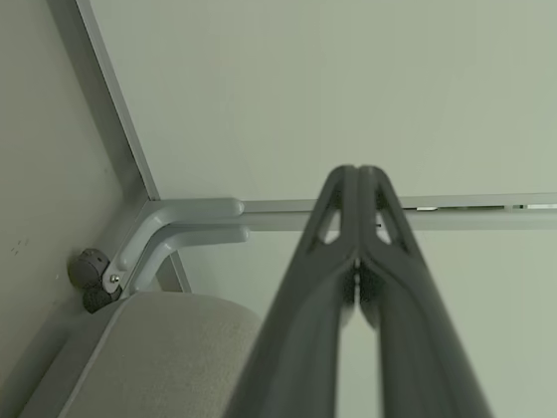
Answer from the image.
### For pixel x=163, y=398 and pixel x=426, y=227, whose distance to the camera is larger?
Pixel x=426, y=227

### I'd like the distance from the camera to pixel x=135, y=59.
78.5 cm

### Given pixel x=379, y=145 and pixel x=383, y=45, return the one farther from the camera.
Pixel x=379, y=145

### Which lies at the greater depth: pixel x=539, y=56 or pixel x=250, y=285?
Pixel x=250, y=285

